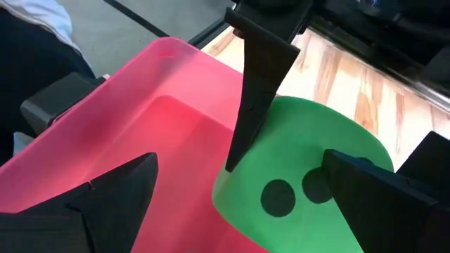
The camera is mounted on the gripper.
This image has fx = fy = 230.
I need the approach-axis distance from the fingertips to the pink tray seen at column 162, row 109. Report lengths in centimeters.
approximately 13.1 cm
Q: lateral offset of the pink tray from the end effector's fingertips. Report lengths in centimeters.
7.4 cm left
